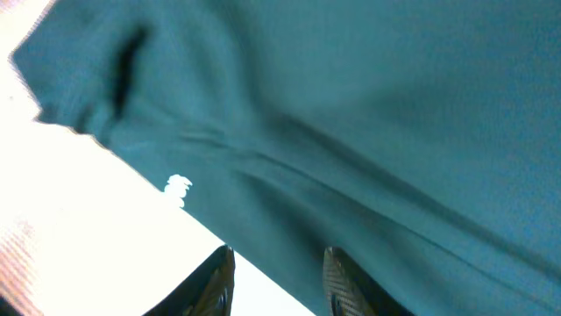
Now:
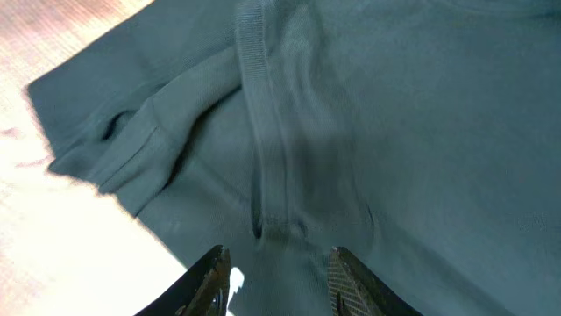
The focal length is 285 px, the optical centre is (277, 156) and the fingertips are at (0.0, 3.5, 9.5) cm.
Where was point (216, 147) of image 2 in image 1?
[150, 83]
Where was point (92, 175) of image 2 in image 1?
[62, 118]
